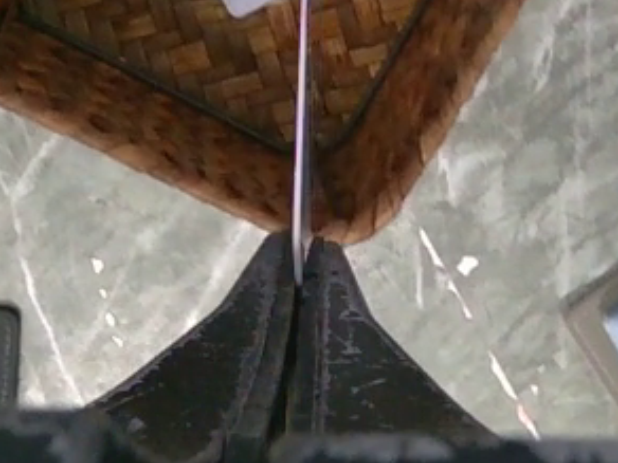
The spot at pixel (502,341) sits 34.1 centimeters from the camera.
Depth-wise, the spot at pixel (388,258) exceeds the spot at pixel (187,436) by 24.9 centimeters.
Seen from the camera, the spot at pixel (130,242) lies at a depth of 31.2 centimeters.
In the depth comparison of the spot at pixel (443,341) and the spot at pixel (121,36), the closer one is the spot at pixel (121,36).
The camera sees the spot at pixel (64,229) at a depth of 30.8 centimeters.
